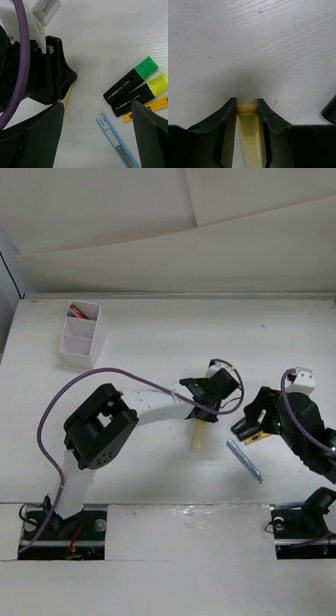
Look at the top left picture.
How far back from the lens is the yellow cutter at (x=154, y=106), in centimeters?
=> 25.3 centimeters.
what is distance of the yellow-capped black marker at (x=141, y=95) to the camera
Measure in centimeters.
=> 25.5 centimeters.
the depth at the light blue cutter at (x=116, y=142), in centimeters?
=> 27.4 centimeters.
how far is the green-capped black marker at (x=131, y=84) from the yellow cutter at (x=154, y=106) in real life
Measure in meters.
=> 0.050 meters.
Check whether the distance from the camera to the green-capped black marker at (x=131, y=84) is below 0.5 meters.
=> Yes.
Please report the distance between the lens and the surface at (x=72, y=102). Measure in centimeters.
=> 32.6 centimeters.
